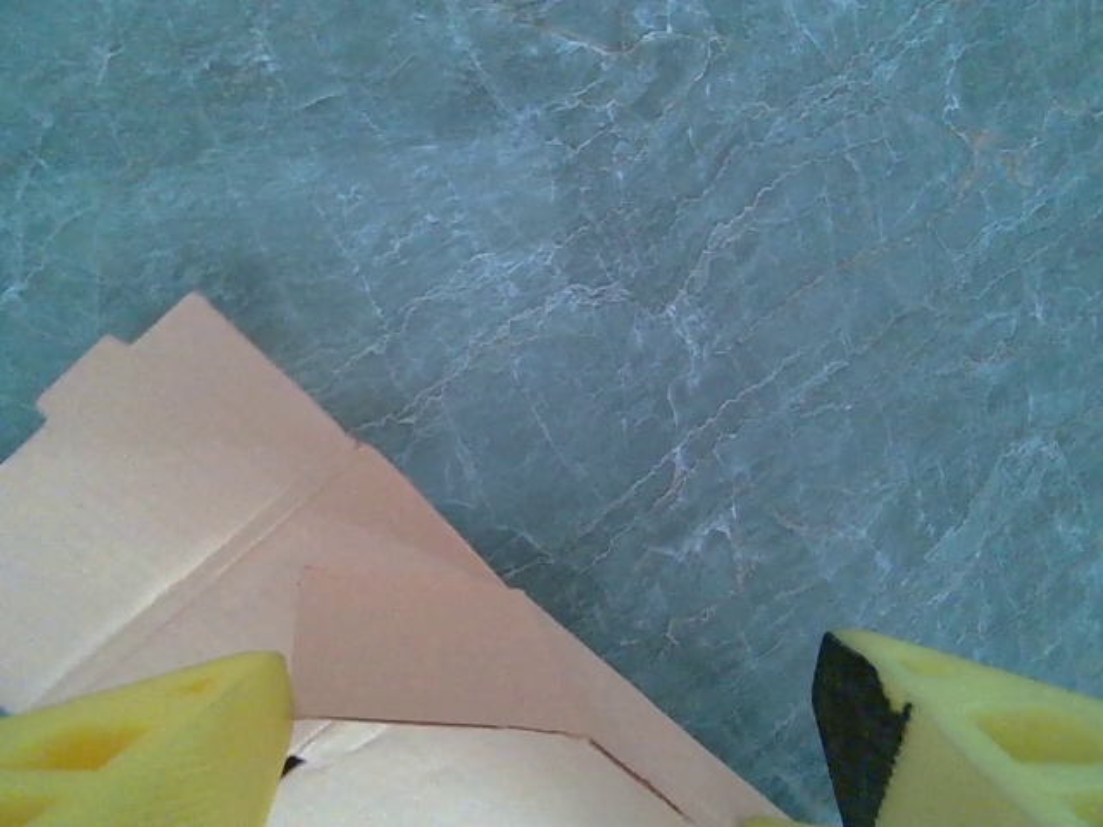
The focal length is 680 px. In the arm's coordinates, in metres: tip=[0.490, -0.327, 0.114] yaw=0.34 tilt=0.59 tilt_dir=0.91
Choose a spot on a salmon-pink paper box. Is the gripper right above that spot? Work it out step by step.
Salmon-pink paper box: pixel (209, 500)
Where the gripper would land: (398, 525)
Offset right in the image ≈ -0.039 m
Offset up in the image ≈ 0.009 m
Image right, in the arm's axes = (cos(yaw), sin(yaw)) = (cos(0.34), sin(0.34)) = (0.943, 0.333)
Image up, in the arm's axes = (-sin(yaw), cos(yaw)) = (-0.333, 0.943)
Move = offset right · image right + offset up · image up = -0.039 · (0.943, 0.333) + 0.009 · (-0.333, 0.943) = (-0.040, -0.005) m
Target = tip + move = (0.490, -0.327) + (-0.040, -0.005) = (0.450, -0.332) m
Length of the move = √((-0.040)² + (-0.005)²) = 0.040 m
Lined up (within 0.02 m)? 0.040 ≥ 0.02, so no
